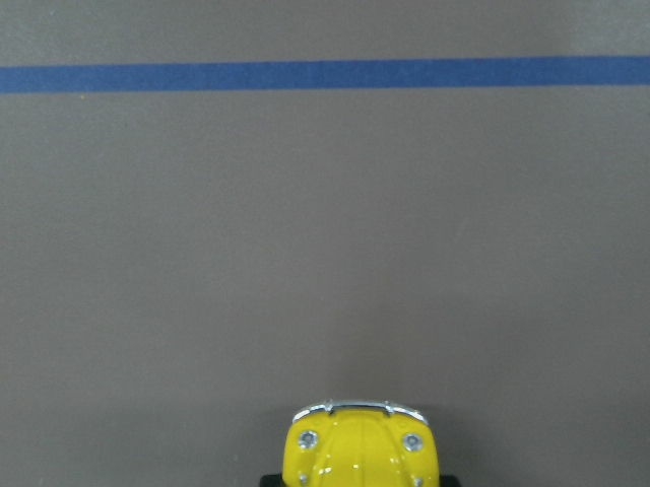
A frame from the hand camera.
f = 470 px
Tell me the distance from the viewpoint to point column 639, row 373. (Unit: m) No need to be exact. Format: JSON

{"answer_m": 0.18}

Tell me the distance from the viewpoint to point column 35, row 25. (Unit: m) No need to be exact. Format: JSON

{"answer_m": 0.18}

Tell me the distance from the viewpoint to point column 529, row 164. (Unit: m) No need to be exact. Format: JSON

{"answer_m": 0.17}

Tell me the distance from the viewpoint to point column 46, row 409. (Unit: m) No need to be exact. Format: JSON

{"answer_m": 0.19}

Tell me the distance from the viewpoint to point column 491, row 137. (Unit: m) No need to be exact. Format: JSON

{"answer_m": 0.17}

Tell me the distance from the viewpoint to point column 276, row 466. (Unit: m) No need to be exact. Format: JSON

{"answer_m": 0.18}

